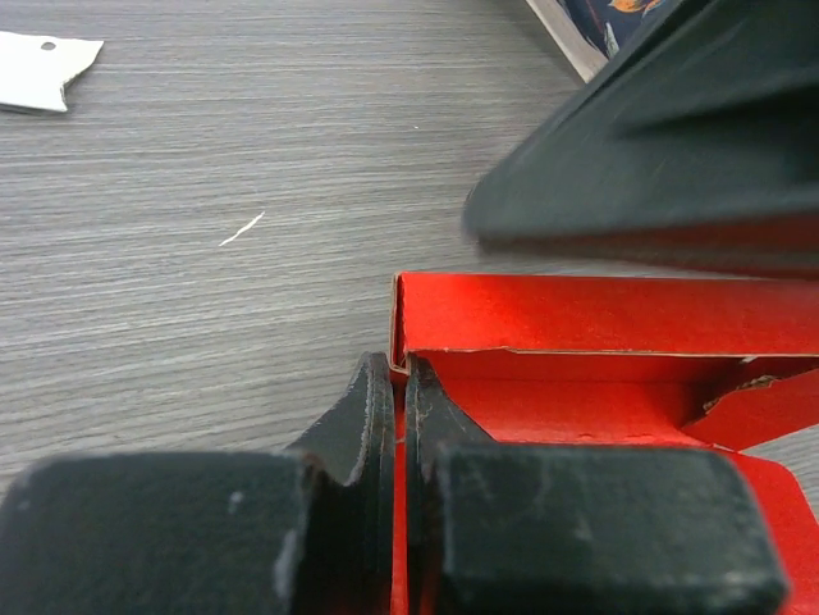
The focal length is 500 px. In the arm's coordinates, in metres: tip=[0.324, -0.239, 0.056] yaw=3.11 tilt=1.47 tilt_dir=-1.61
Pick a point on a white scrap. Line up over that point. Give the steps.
White scrap: pixel (39, 71)
Going straight down, the gripper lands at: (399, 371)
Offset right in the picture: about -0.179 m
Offset up in the picture: about 0.170 m
Picture right, in the arm's axes = (cos(yaw), sin(yaw)) = (cos(3.11), sin(3.11)) = (-1.000, 0.032)
Picture up, in the arm's axes = (-sin(yaw), cos(yaw)) = (-0.032, -1.000)
Move = offset right * picture right + offset up * picture up = -0.179 * (-1.000, 0.032) + 0.170 * (-0.032, -1.000) = (0.174, -0.176) m
Goal = tip + move = (0.324, -0.239) + (0.174, -0.176) = (0.498, -0.415) m
Length of the move = sqrt(0.174^2 + (-0.176)^2) = 0.247 m
Already lined up (within 0.02 m)? 0.247 >= 0.02, so no
